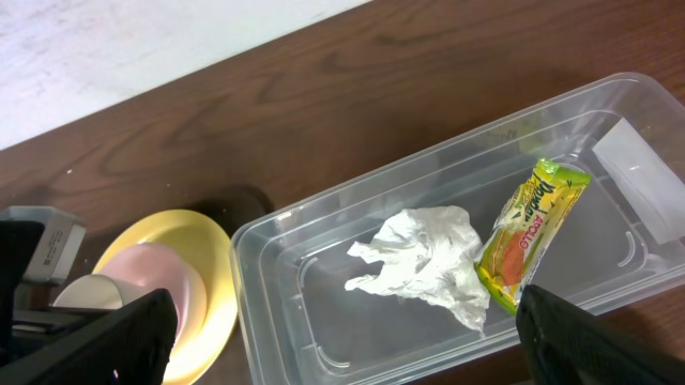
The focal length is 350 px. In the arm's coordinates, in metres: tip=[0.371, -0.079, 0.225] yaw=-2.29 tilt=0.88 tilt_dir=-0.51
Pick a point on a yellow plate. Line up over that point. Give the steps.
Yellow plate: pixel (179, 229)
Spot straight below the gripper: (405, 339)
Offset right in the image: about -0.237 m
Offset up in the image: about 0.111 m
Image right, in the arm's axes = (cos(yaw), sin(yaw)) = (cos(-2.29), sin(-2.29)) = (-0.659, -0.752)
Image up, in the arm's axes = (-sin(yaw), cos(yaw)) = (0.752, -0.659)
Move = offset right * image right + offset up * image up = -0.237 * (-0.659, -0.752) + 0.111 * (0.752, -0.659) = (0.240, 0.105) m
New position = tip + move = (0.371, -0.079) + (0.240, 0.105) = (0.611, 0.026) m
Length of the move = sqrt(0.240^2 + 0.105^2) = 0.262 m
Already lined up (within 0.02 m)? 0.262 >= 0.02, so no
